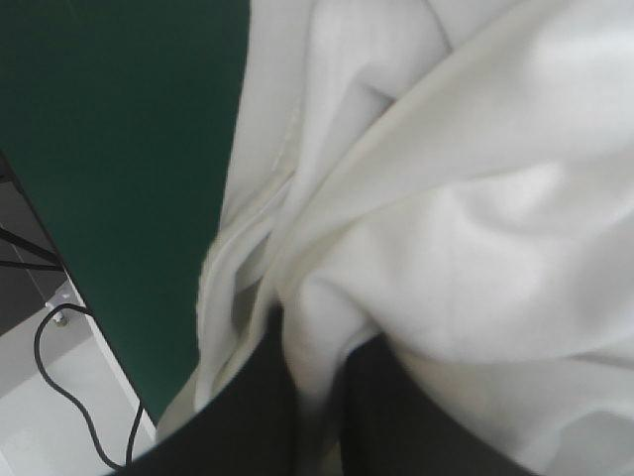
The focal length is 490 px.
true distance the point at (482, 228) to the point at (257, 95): 5.6 cm
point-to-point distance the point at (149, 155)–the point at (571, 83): 11.9 cm
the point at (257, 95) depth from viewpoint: 10.9 cm
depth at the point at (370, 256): 8.9 cm
